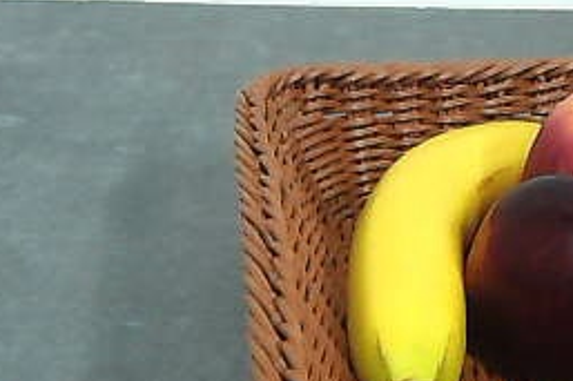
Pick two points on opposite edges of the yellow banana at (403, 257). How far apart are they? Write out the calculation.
True size ≈ 3.9 cm
Edges: (352, 241), (462, 276)
Size in the image = √((462 − 352)² + (276 − 241)²) = 115 px
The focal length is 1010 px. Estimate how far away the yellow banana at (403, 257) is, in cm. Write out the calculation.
Distance = focal length × true size ÷ size in the image = 1010 × 3.9 ÷ 115 = 34.3 cm
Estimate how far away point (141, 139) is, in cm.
51.8
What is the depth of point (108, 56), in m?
0.619
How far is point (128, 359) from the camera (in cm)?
35.6
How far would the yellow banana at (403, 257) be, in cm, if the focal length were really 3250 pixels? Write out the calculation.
Distance = focal length × true size ÷ size in the image = 3250 × 3.9 ÷ 115 = 110.2 cm
